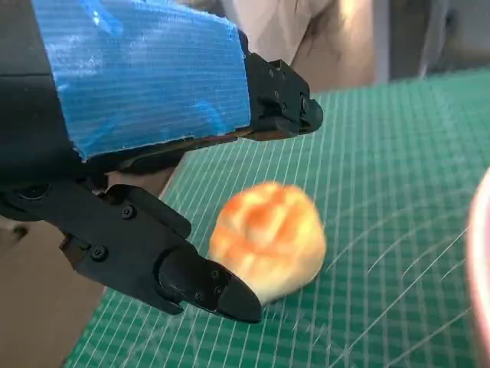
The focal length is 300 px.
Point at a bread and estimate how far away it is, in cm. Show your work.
Position in the image: (268, 238)
Endpoints: (229, 200), (314, 275)
Span in the image = sqrt((314 - 229)^2 + (275 - 200)^2) = 113 px
True span: about 7.3 cm
Depth = focal length * true span / span in the image = 300 * 7.3 / 113 = 19.4 cm
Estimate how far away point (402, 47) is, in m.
1.212
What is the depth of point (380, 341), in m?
0.159
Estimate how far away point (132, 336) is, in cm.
20.5
